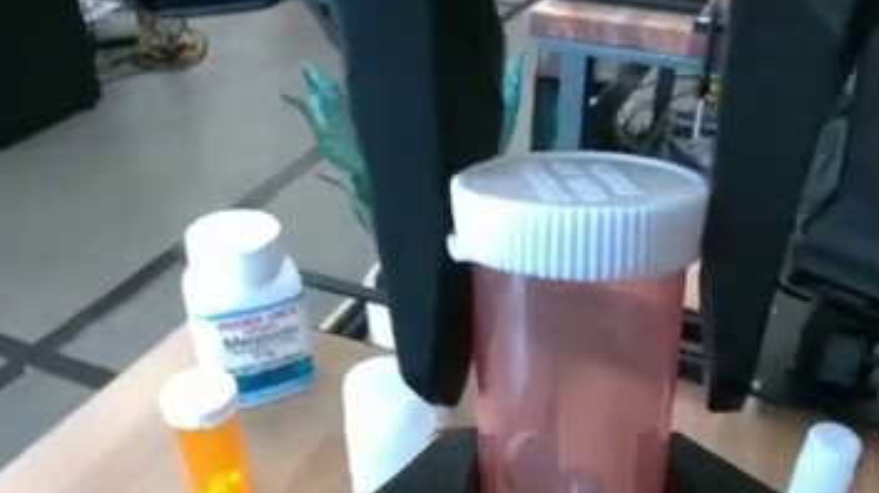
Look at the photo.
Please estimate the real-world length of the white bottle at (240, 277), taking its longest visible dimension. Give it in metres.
0.088

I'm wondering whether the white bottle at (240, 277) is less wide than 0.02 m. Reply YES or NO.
NO

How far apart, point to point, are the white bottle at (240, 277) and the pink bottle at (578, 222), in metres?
0.293

